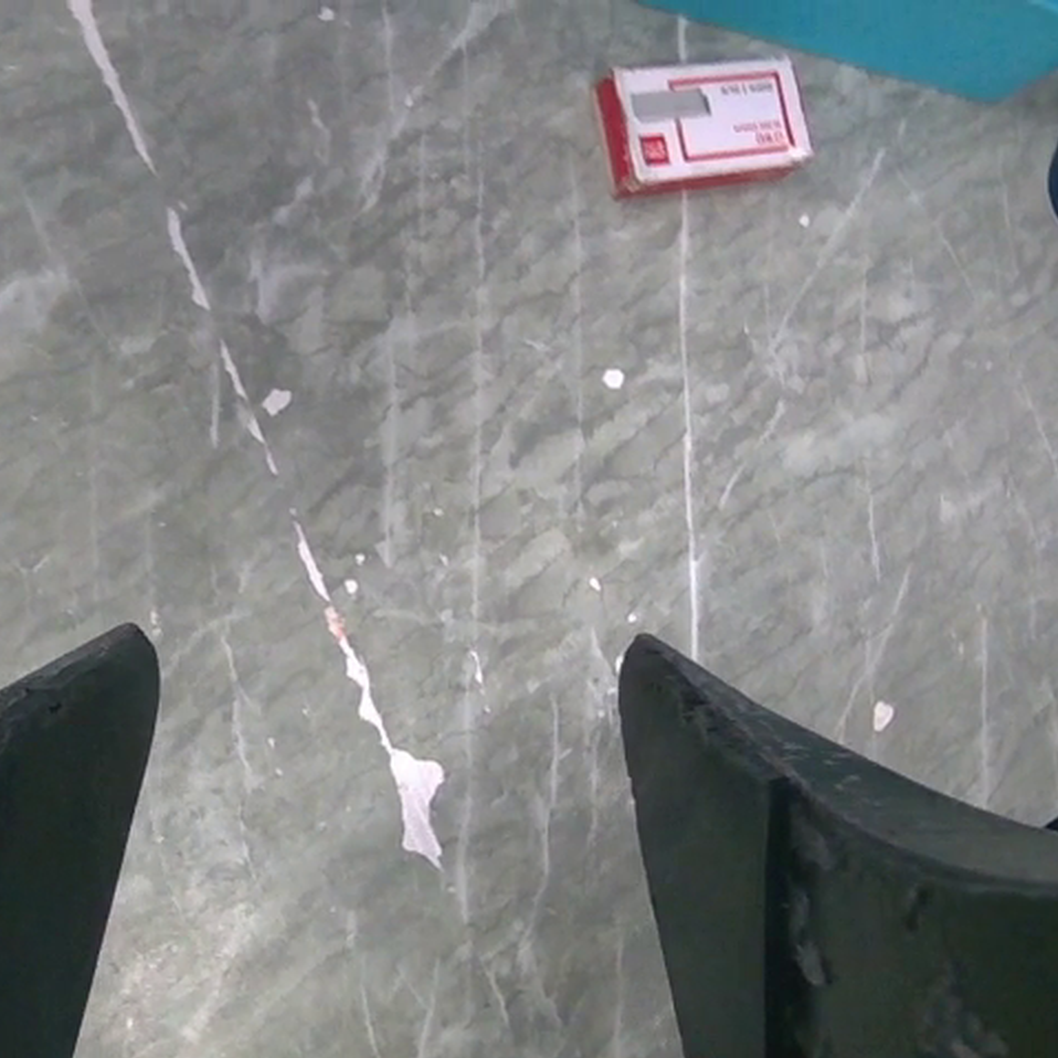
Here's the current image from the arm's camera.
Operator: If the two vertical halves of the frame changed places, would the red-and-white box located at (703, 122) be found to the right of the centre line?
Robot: no
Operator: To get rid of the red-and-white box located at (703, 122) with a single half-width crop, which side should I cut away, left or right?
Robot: right
